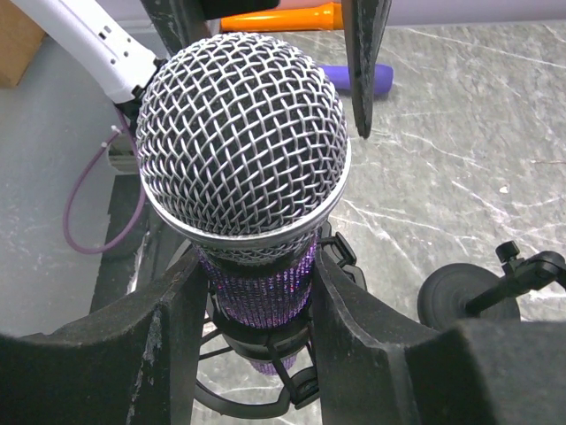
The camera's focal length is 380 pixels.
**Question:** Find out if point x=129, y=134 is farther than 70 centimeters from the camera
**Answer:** No

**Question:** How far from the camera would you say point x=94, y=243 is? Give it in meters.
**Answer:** 0.532

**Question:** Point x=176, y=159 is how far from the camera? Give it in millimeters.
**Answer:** 82

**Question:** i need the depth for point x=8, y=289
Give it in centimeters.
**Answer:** 50.9

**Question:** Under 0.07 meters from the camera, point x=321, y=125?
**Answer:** No

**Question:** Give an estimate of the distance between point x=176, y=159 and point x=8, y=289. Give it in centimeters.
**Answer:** 56.5

